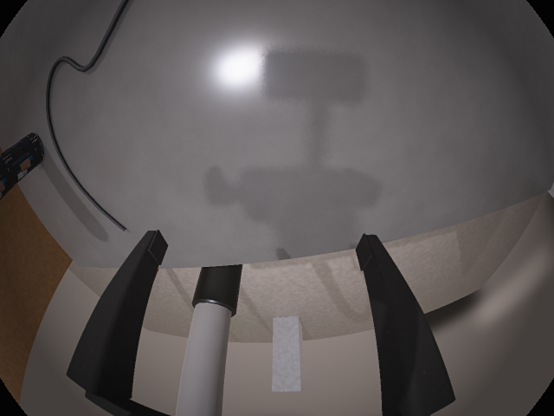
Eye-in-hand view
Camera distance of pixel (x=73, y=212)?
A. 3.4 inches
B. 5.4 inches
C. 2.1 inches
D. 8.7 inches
D

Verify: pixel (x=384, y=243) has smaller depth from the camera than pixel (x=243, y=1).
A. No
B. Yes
A

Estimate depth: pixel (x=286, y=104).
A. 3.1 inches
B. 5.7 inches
B

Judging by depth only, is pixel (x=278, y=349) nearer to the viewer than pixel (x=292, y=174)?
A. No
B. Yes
A

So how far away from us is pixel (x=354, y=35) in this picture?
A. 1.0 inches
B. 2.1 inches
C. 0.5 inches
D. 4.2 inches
D

